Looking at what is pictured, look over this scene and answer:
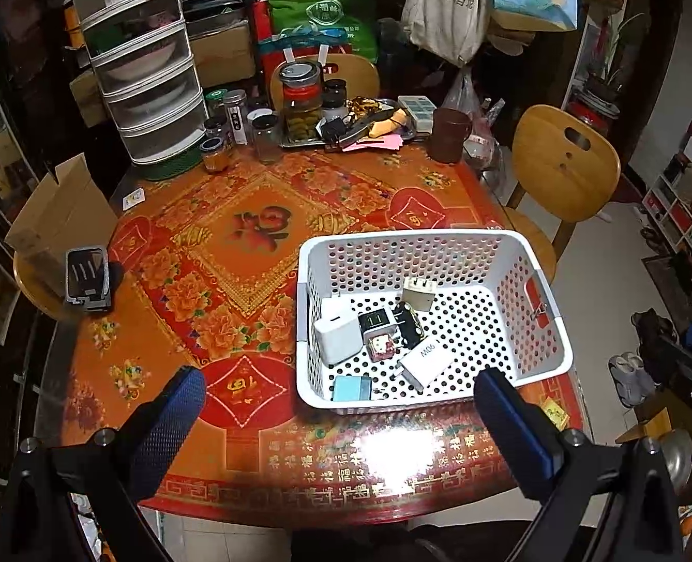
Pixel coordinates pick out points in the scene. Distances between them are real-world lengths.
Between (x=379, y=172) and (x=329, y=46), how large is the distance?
2.249ft

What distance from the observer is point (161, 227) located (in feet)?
2.001

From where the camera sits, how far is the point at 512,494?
90.4 cm

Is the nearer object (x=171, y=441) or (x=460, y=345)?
(x=171, y=441)

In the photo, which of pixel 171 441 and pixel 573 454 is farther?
pixel 171 441

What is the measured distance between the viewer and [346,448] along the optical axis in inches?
14.87

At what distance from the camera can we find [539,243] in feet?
3.494

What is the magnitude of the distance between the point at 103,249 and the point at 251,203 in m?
0.322

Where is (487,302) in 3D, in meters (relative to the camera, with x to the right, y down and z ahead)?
(0.229, 0.035, 0.483)

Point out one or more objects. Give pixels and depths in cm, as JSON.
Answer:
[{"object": "round table", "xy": [245, 240], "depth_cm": 58.1}, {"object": "cream plug", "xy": [419, 297], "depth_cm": 44.9}, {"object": "white cube charger", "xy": [338, 331], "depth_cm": 39.6}, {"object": "pale blue charger", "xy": [352, 390], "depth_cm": 38.1}, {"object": "black-faced adapter", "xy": [375, 324], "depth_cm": 41.5}, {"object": "white perforated basket", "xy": [432, 240], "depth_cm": 42.2}]

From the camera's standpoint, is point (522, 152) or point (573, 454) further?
point (522, 152)

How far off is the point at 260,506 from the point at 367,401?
0.730 ft

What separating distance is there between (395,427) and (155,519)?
1.026 m

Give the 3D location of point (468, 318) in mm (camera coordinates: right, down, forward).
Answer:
(188, 58, 467)

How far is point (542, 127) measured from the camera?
0.851 metres

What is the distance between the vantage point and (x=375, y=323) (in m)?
0.416

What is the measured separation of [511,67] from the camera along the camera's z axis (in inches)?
37.04

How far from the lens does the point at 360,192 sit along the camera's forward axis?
0.652 m
